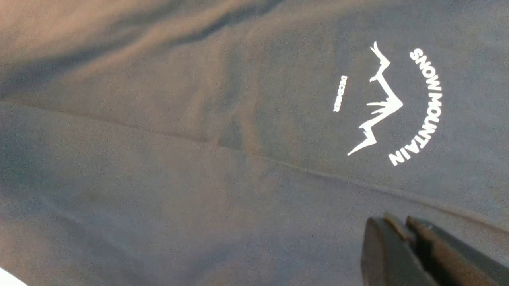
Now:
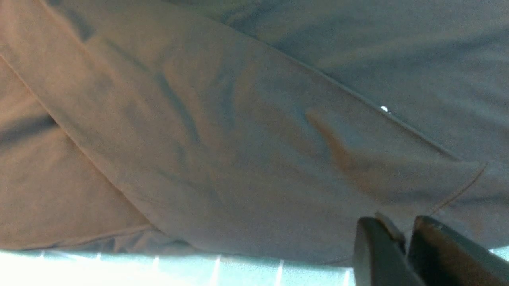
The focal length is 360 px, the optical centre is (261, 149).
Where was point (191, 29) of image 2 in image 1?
out of view
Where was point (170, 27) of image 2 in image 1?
out of view
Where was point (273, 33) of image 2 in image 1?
out of view
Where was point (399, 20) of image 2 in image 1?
out of view
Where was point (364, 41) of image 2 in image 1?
out of view
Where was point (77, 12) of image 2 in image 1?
out of view
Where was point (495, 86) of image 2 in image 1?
out of view
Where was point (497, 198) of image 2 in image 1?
out of view
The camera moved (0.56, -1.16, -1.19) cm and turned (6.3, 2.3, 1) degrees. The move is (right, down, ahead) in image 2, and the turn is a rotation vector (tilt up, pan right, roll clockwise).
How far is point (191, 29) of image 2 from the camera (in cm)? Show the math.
Match in image 1: out of view, so can't triangulate
Depth ≈ 34.8 cm
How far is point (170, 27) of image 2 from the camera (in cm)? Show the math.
Match in image 1: out of view, so can't triangulate
Depth ≈ 35.1 cm
